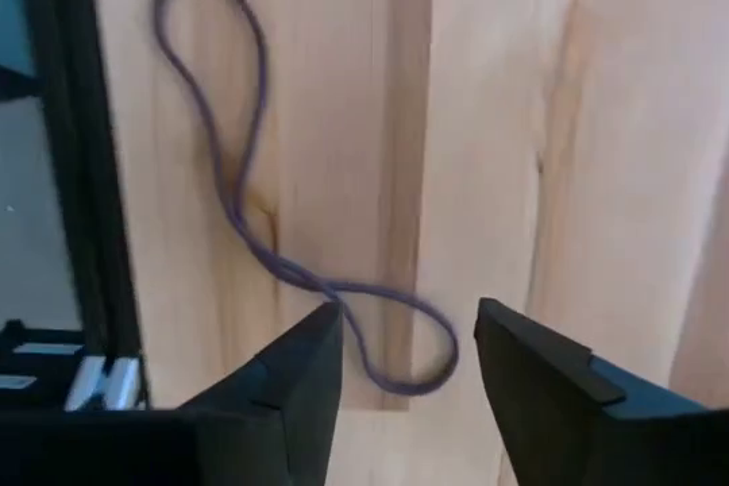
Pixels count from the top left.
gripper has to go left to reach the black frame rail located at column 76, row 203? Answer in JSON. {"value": true}
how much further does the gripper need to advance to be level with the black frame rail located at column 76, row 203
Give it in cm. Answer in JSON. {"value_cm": 3.6}
